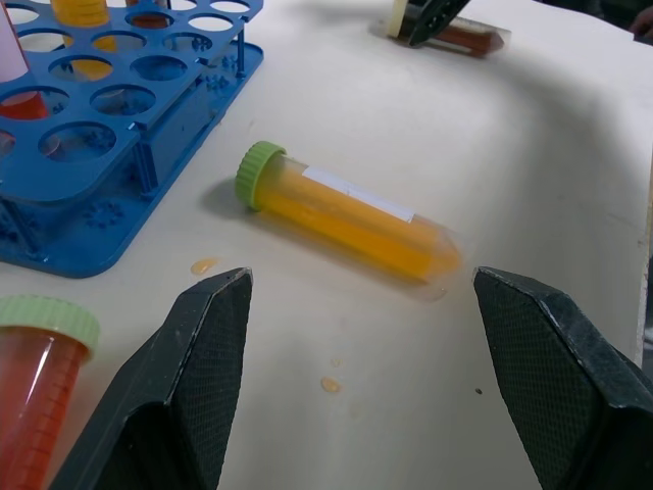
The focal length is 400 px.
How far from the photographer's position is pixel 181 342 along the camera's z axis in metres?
0.065

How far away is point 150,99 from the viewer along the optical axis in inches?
7.52

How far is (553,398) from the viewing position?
0.224ft

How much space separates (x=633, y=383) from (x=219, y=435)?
0.220 feet

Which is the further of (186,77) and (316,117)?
(316,117)

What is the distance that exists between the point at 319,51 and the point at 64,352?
0.307 meters

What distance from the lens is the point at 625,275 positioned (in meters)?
0.208

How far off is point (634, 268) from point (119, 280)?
25.3cm

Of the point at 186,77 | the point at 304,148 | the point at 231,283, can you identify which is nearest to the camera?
the point at 231,283

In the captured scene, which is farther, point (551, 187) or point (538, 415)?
point (551, 187)

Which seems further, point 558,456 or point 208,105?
point 208,105

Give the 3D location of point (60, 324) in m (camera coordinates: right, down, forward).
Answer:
(-0.083, 0.024, 0.124)

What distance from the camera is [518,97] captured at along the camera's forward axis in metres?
0.335

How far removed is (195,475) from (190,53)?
0.220 m

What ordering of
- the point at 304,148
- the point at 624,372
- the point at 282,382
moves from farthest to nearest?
the point at 304,148 > the point at 282,382 > the point at 624,372

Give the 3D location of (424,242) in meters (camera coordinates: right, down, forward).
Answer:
(0.044, -0.003, 0.180)

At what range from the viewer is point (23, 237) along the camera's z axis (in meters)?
0.154

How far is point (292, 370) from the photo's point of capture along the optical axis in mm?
148

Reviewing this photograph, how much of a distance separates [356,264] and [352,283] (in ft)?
0.036

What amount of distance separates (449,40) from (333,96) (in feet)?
0.568

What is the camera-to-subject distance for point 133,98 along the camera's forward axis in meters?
0.192

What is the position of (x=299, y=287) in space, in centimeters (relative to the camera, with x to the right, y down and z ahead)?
(-1.2, 1.7, 17.4)

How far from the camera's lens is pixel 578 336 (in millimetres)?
66
